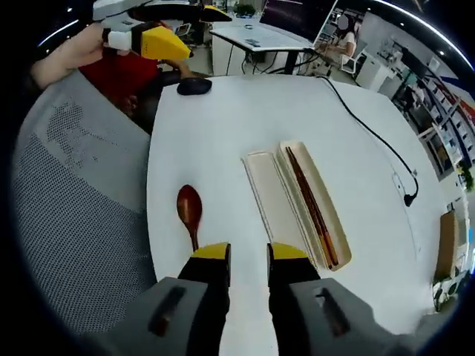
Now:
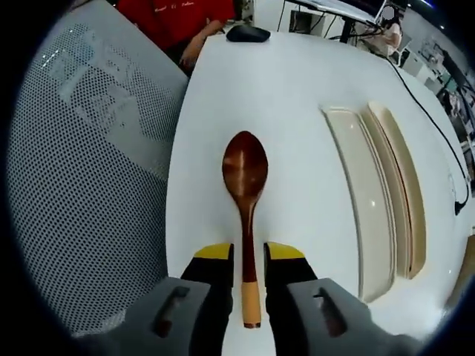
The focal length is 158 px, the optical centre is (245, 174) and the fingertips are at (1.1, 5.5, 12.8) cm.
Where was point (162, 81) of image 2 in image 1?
[127, 139]
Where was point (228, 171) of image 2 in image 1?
[180, 209]
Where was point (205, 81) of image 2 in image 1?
[163, 140]
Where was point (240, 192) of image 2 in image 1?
[187, 221]
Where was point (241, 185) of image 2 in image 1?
[188, 218]
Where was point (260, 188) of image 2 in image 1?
[198, 220]
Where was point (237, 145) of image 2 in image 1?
[184, 193]
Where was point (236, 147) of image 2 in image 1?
[183, 195]
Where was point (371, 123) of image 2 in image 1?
[282, 160]
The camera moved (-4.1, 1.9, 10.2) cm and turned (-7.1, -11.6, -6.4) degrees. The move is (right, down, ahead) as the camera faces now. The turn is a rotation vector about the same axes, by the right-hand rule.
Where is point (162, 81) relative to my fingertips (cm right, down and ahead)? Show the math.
In image 1: (127, 139)
Lens distortion: too large to triangulate
Depth by eye ≈ 17.1 cm
Right of the camera ≈ -11.7 cm
Down from the camera ≈ -13.0 cm
Offset = (right, down, depth) - fingertips = (-11.7, -13.0, 17.1) - (1.1, 5.5, 12.8) = (-12.8, -18.5, 4.3) cm
Between the fingers? no
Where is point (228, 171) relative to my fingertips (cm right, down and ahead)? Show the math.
In image 1: (180, 209)
Lens distortion: too large to triangulate
Depth by eye ≈ 14.2 cm
Right of the camera = (x - centre x) · depth / focal length = (228 - 245) · 14.2 / 158 = -1.5 cm
Down from the camera = (y - centre y) · depth / focal length = (171 - 174) · 14.2 / 158 = -0.3 cm
Offset = (right, down, depth) - fingertips = (-1.5, -0.3, 14.2) - (1.1, 5.5, 12.8) = (-2.6, -5.8, 1.4) cm
Between the fingers? no
